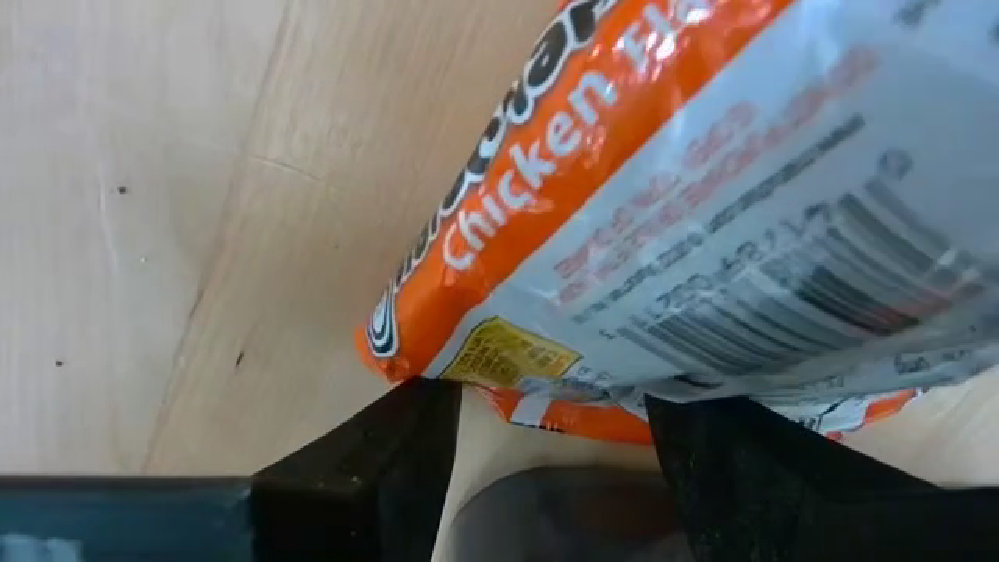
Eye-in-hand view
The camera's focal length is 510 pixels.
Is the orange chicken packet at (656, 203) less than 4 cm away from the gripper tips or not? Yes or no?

No.

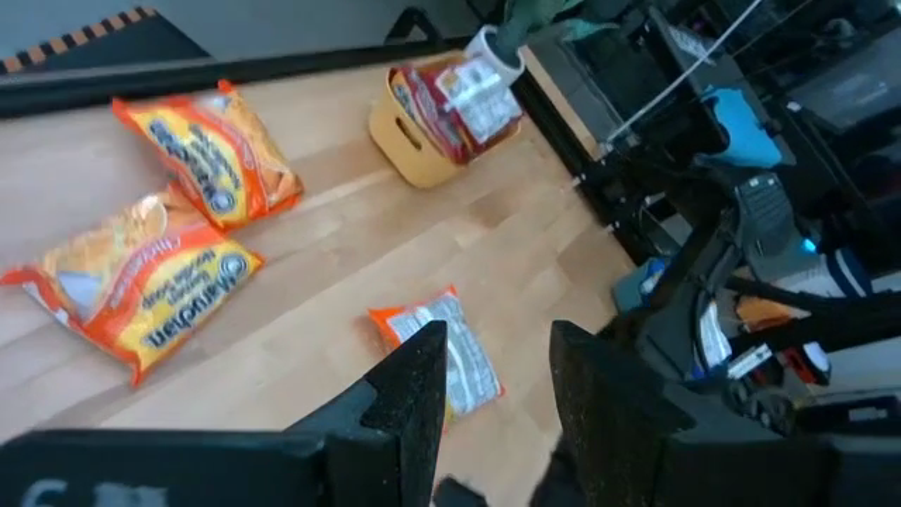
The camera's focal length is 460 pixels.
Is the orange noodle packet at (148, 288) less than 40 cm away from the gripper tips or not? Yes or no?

Yes.

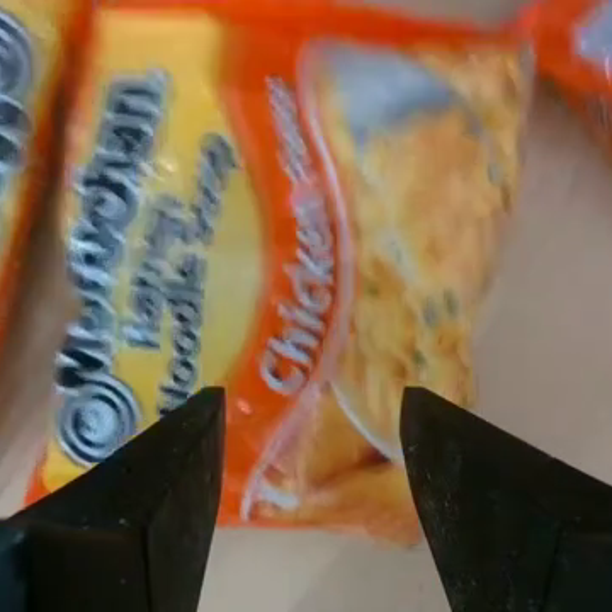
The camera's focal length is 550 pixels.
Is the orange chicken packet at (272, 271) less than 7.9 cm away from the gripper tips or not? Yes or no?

Yes.

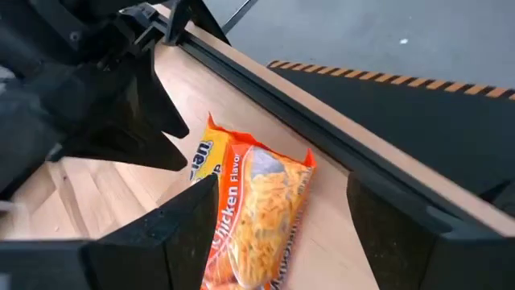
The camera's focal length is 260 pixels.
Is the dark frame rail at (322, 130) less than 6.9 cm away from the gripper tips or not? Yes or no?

No.

